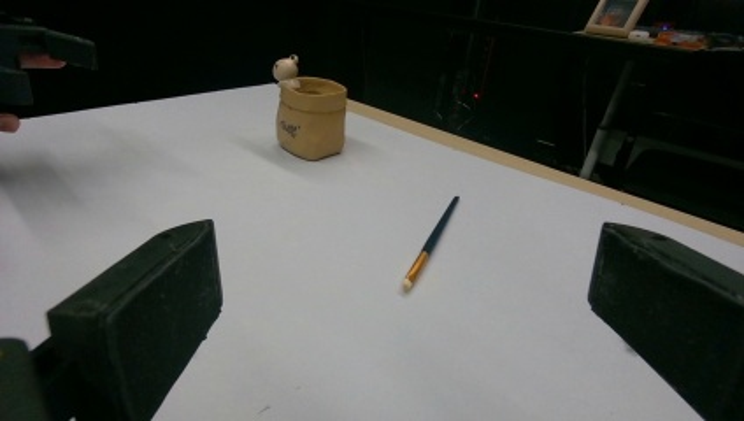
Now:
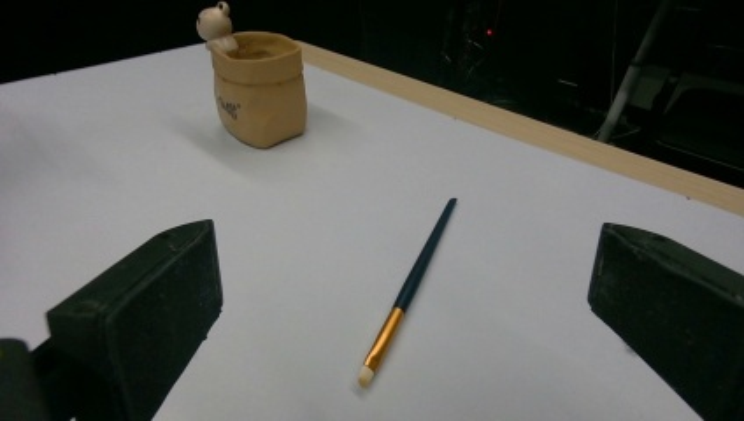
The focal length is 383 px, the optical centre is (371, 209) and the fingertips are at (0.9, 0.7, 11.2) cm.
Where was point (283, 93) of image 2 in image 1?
[331, 120]
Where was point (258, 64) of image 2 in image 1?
[317, 97]
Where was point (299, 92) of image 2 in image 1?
[342, 120]
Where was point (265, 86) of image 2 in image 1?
[320, 114]
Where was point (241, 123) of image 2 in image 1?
[298, 140]
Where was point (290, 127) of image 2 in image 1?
[333, 146]
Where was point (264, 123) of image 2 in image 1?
[316, 141]
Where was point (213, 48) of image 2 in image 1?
[283, 85]
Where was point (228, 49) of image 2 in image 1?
[295, 87]
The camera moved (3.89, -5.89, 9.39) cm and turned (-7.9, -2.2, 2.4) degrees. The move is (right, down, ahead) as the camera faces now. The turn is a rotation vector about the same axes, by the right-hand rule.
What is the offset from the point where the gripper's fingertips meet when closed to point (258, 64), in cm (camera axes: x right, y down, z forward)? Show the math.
Same point in image 1: (317, 97)
Lens distortion: small
Without the rotation = (317, 97) rotated by (7.9, 2.2, -2.4) degrees = (324, 40)
Disparity in x = 324 - 258 = 66 px
Pixels from centre = 324 - 371 = -47 px
Depth = (focal length · move right - pixels from centre · move ahead) / disparity = (383 · 3.89 - (-47) · 9.39) / 66 = (1489.87 - (-441.33)) / 66 = 1931.2 / 66 = 29.3 cm
Right of the camera = (x - centre x) · depth / focal length = (258 - 371) · 29.3 / 383 = -8.6 cm
Down from the camera = (y - centre y) · depth / focal length = (64 - 209) · 29.3 / 383 = -11.1 cm
From the fingertips = (right, down, depth) - fingertips = (-8.6, -11.1, 29.3) - (0.9, 0.7, 11.2) = (-9.5, -11.8, 18.1) cm
Between the fingers? no
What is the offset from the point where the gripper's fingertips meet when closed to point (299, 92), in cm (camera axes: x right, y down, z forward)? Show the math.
Same point in image 1: (342, 120)
Lens distortion: small
Without the rotation = (342, 120) rotated by (7.9, 2.2, -2.4) degrees = (351, 63)
Disparity in x = 351 - 299 = 52 px
Pixels from centre = 351 - 371 = -20 px
Depth = (focal length · move right - pixels from centre · move ahead) / disparity = (383 · 3.89 - (-20) · 9.39) / 52 = (1489.87 - (-187.8)) / 52 = 1677.67 / 52 = 32.3 cm
Right of the camera = (x - centre x) · depth / focal length = (299 - 371) · 32.3 / 383 = -6.1 cm
Down from the camera = (y - centre y) · depth / focal length = (92 - 209) · 32.3 / 383 = -9.9 cm
From the fingertips = (right, down, depth) - fingertips = (-6.1, -9.9, 32.3) - (0.9, 0.7, 11.2) = (-7.0, -10.6, 21.1) cm
Between the fingers? no
